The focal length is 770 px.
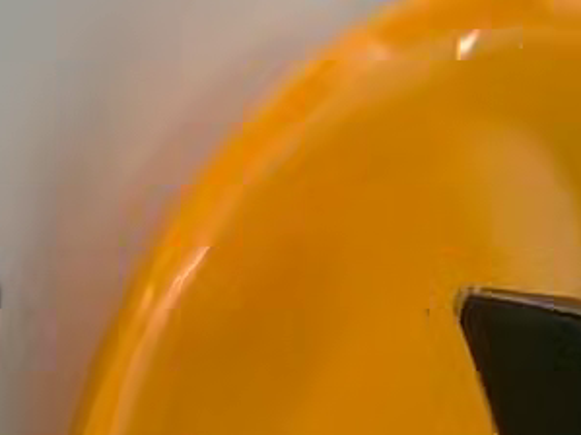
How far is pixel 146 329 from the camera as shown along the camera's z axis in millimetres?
104

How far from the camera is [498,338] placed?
10.1 centimetres

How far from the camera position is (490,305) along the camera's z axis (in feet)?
0.343

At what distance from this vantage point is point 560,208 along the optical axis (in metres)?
0.193

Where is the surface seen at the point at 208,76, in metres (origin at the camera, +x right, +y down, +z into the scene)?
(-0.014, -0.023, 0.127)

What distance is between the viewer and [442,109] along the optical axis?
0.158 meters

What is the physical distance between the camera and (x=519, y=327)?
9.7 centimetres

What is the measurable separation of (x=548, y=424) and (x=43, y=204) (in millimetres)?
70

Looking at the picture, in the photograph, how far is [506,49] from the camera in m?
0.170

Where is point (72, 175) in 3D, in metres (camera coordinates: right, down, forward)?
(-0.032, -0.006, 0.109)

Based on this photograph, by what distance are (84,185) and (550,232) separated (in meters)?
0.122

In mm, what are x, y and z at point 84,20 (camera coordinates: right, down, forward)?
(-29, -28, 108)

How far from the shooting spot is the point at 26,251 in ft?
0.343

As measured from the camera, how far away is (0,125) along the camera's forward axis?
0.327 feet
